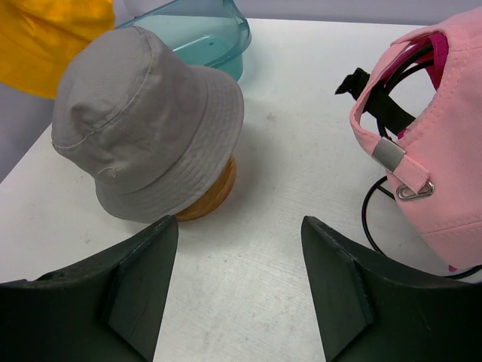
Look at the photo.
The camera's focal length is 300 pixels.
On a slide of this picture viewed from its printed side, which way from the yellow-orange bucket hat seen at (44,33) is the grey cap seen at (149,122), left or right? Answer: right
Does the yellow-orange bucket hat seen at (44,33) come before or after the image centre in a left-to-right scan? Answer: before
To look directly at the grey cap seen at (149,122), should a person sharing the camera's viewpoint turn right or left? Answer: left
